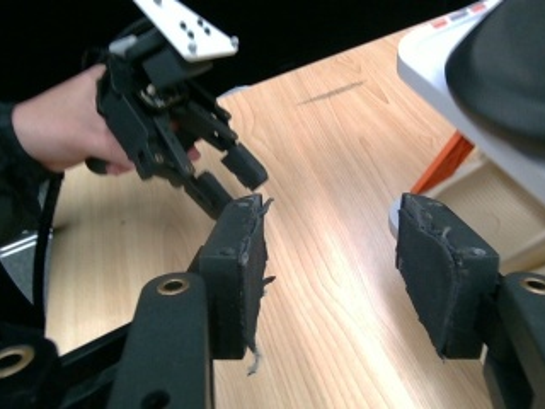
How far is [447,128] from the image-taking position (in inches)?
15.01

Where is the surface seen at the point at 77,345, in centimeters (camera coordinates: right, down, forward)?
(-16.7, 12.2, 33.3)

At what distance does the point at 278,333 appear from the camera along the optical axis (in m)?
0.296

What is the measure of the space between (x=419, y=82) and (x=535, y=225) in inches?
5.94

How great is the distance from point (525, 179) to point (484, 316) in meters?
0.101

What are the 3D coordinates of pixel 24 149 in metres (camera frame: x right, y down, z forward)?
(-0.194, -0.044, 0.306)

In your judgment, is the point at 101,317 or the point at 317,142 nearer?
the point at 101,317

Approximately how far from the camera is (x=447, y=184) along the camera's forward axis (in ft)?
0.879

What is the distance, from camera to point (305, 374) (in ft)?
0.895

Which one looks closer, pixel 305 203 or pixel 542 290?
pixel 542 290

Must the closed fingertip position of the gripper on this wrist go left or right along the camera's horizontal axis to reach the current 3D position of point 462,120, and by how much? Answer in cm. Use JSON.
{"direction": "right", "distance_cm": 7.1}

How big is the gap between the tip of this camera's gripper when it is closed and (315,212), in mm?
246

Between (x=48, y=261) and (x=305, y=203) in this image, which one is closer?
(x=305, y=203)

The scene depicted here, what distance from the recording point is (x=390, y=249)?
314mm

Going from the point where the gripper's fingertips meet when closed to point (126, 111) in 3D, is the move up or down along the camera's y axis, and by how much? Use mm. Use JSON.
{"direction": "up", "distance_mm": 68}

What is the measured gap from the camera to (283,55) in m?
1.266

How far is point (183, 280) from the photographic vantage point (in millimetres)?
73

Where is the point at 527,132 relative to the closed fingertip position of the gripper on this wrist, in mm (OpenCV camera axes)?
(82, -35, 25)

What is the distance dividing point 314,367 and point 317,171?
193 mm

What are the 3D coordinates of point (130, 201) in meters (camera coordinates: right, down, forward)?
(-0.155, -0.003, 0.421)

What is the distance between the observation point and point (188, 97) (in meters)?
0.302

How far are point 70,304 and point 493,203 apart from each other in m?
0.381

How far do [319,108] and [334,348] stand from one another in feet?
0.918

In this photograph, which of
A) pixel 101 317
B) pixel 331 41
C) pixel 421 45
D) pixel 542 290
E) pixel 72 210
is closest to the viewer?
pixel 542 290

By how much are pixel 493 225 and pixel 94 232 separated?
38.0 cm

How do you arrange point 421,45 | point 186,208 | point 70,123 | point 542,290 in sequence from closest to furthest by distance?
point 542,290 → point 421,45 → point 70,123 → point 186,208

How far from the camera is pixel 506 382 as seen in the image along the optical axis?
0.063m
